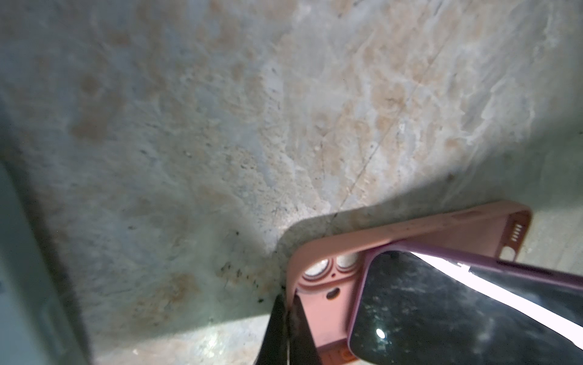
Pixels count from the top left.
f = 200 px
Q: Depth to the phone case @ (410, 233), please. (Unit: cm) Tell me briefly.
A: Somewhere near 9.2 cm.
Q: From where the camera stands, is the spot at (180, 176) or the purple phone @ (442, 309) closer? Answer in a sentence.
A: That would be the spot at (180, 176).
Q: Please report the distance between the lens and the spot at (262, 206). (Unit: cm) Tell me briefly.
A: Looks like 7.9 cm.
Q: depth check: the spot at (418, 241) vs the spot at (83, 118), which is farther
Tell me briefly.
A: The spot at (418, 241), I'd say.
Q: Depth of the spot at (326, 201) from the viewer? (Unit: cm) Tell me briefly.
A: Estimated at 8.6 cm.
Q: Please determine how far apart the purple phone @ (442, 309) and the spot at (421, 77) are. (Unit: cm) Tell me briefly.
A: Somewhere around 9.3 cm.
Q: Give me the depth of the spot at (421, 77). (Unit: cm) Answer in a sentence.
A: It's roughly 8.1 cm from the lens.
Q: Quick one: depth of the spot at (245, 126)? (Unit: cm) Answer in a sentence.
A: I'd estimate 6.8 cm.
